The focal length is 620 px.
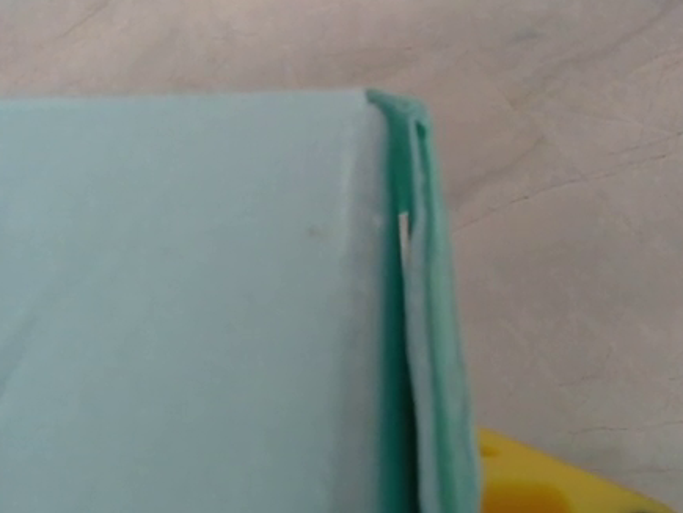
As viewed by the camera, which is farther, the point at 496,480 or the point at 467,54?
the point at 467,54

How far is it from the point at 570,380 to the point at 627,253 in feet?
0.161

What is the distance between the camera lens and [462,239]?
0.240 metres

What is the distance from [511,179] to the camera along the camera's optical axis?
239 millimetres

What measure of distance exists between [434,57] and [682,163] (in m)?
0.119

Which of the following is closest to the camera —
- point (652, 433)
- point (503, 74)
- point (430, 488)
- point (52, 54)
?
point (430, 488)

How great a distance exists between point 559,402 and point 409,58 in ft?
0.548

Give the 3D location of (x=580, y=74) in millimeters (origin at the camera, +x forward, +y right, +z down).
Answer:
(240, 98, -74)

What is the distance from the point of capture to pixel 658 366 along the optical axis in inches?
7.61

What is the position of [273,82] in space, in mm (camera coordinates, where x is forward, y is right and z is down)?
(316, -34, -90)

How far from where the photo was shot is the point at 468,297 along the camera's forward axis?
0.756ft

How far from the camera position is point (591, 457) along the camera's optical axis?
194 millimetres

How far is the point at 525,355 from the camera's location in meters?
0.214

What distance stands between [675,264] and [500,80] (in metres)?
0.106

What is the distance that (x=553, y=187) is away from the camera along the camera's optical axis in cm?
23.0

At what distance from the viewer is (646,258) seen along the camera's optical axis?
206 mm

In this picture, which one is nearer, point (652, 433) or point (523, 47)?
point (652, 433)

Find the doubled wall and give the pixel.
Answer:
(429,358)
